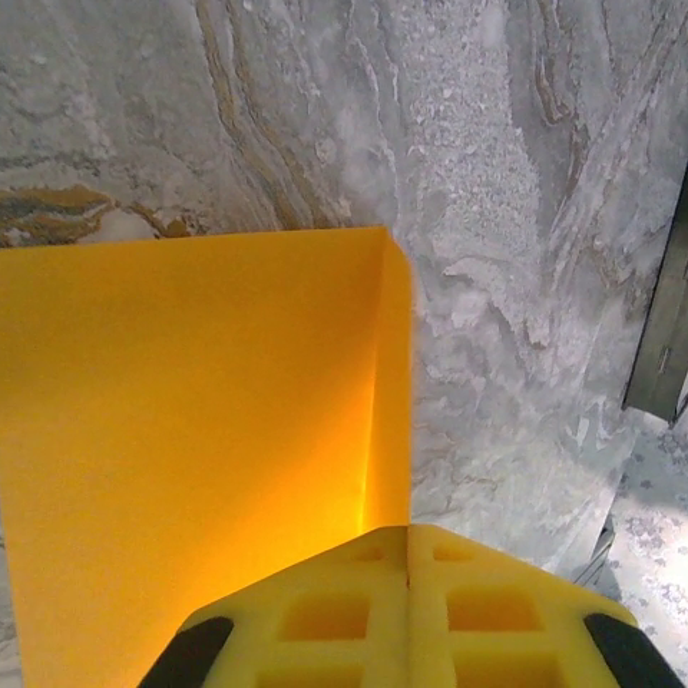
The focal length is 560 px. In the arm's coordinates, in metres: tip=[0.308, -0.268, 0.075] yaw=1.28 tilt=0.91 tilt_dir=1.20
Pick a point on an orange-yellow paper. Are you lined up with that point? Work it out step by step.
Orange-yellow paper: pixel (198, 397)
Going straight down, the gripper lands at: (203, 427)
Offset right in the picture: about 0.000 m
Offset up in the picture: about 0.007 m
Picture right, in the arm's axes = (cos(yaw), sin(yaw)) = (cos(1.28), sin(1.28)) = (0.287, 0.958)
Picture up, in the arm's axes = (-sin(yaw), cos(yaw)) = (-0.958, 0.287)
Move = offset right * picture right + offset up * picture up = 0.000 * (0.287, 0.958) + 0.007 * (-0.958, 0.287) = (-0.007, 0.002) m
Goal = tip + move = (0.308, -0.268) + (-0.007, 0.002) = (0.301, -0.266) m
Length of the move = sqrt((-0.007)^2 + 0.002^2) = 0.007 m
Lined up (within 0.02 m)? 0.007 < 0.02, so yes
